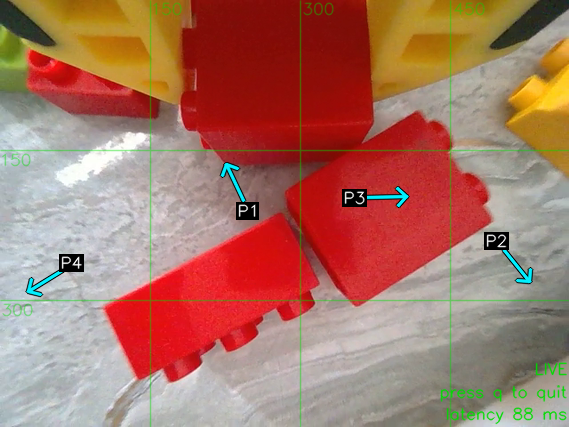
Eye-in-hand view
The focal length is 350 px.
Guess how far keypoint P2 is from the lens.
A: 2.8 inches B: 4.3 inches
B
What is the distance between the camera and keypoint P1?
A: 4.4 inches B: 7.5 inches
A
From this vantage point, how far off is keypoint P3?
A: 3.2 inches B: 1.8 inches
A
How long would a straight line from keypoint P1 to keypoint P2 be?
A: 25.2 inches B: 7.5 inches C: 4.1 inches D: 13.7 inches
C
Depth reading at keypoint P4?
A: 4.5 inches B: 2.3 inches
A
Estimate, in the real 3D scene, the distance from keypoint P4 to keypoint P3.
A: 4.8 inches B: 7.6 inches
A
